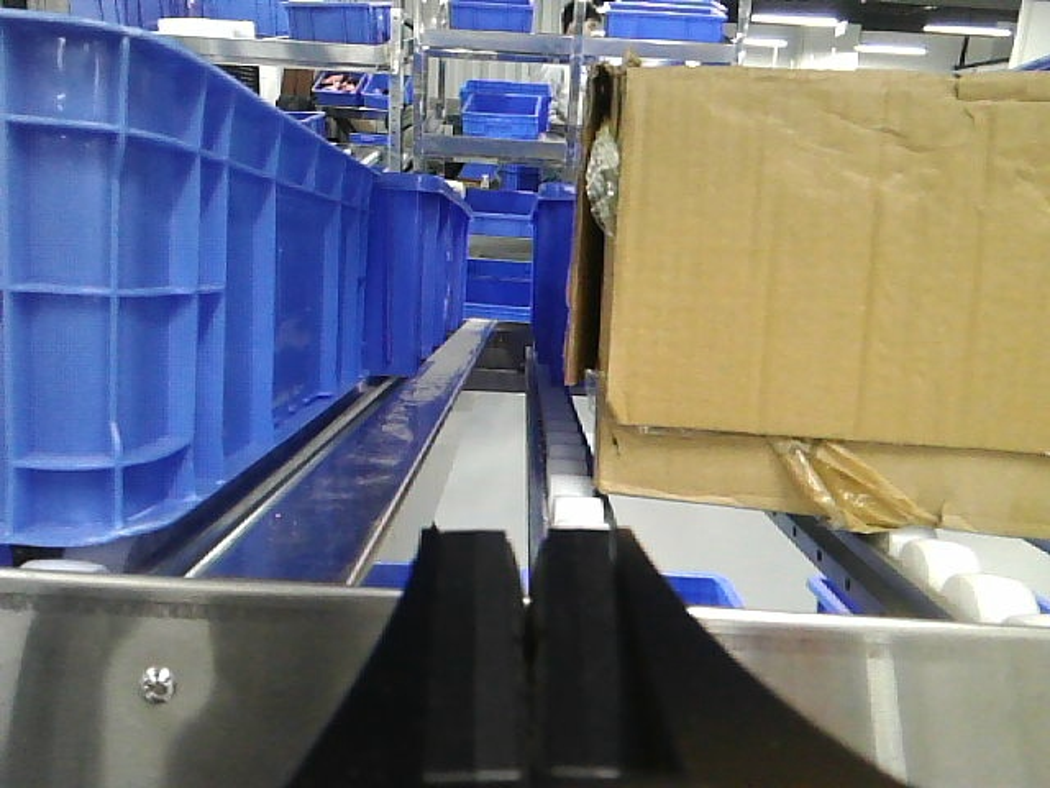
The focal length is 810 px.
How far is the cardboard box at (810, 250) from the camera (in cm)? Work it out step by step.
Physical span ≈ 19.0 cm
Edges: (807, 513), (813, 73)
Apparent span = sqrt((813 - 807)^2 + (513 - 73)^2) = 440 px
Depth = focal length * physical span / apparent span = 810 * 19.0 / 440 = 35.0 cm
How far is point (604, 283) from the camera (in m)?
0.383
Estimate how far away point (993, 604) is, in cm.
29.6
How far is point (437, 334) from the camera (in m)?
0.789
